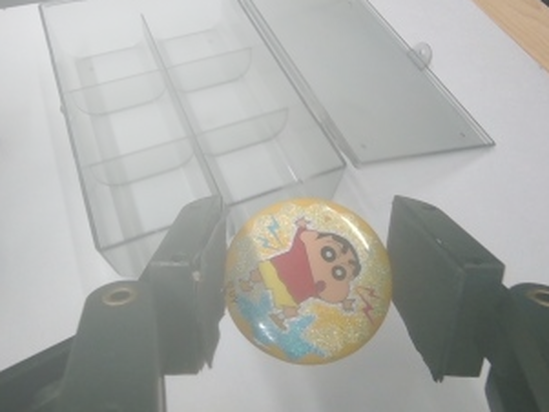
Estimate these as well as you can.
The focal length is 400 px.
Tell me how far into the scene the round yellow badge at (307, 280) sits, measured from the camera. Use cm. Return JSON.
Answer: {"estimate_cm": 9}
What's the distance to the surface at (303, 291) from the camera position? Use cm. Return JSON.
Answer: {"estimate_cm": 9}
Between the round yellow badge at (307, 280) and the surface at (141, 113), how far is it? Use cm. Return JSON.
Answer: {"estimate_cm": 21}
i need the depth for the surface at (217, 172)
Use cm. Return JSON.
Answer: {"estimate_cm": 24}
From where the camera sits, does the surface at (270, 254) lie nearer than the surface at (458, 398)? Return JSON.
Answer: {"estimate": true}
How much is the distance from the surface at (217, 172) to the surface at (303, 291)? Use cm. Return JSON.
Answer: {"estimate_cm": 17}
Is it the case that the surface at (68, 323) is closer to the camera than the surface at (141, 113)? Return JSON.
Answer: {"estimate": true}
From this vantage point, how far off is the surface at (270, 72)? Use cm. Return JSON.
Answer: {"estimate_cm": 25}
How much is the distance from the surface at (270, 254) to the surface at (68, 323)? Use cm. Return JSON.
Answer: {"estimate_cm": 15}
